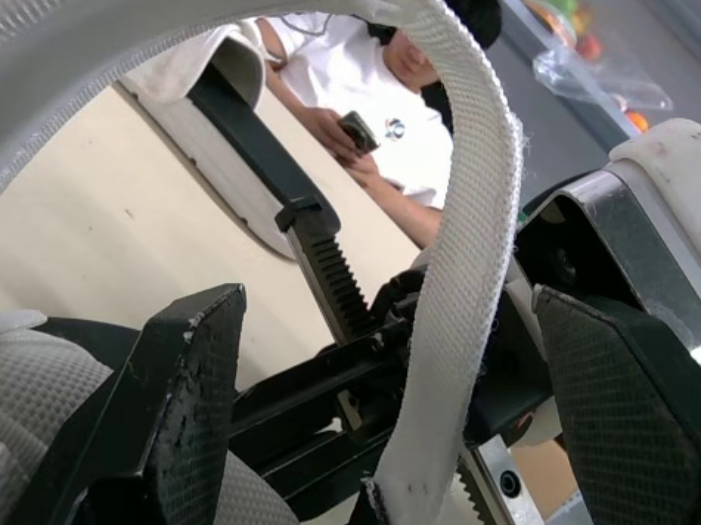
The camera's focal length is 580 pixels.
Is the spot at (x=276, y=418) more remote from the camera than the spot at (x=207, y=149)?
A: No
B: Yes

A: No

Is the spot at (x=87, y=379) more remote from the camera than the spot at (x=654, y=186)?
A: No
B: Yes

A: No

Is the spot at (x=444, y=295) more remote from the camera than the spot at (x=68, y=452)?
A: Yes
B: No

A: Yes

Distance, the spot at (x=444, y=295) to the spot at (x=654, y=186)?
A: 1.7 inches
B: 4.2 inches
C: 1.1 inches
D: 2.7 inches

A: 1.7 inches

